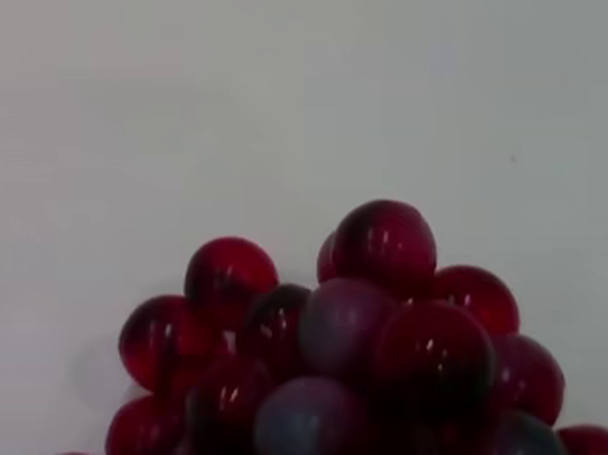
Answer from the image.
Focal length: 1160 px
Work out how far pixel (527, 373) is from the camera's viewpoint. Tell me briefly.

I'd say 20.8cm.

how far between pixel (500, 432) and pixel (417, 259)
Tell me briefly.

4.0cm or so.

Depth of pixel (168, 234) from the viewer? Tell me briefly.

Approximately 27.4cm.

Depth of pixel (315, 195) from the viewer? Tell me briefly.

I'd estimate 28.5cm.

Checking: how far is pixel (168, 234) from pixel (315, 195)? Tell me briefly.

About 3.7cm, straight-line.

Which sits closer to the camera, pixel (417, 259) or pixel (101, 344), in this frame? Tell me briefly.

Pixel (417, 259).

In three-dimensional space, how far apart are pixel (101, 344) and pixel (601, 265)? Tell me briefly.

Looks like 11.7cm.

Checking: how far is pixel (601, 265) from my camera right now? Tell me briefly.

Pixel (601, 265) sits about 28.1cm away.

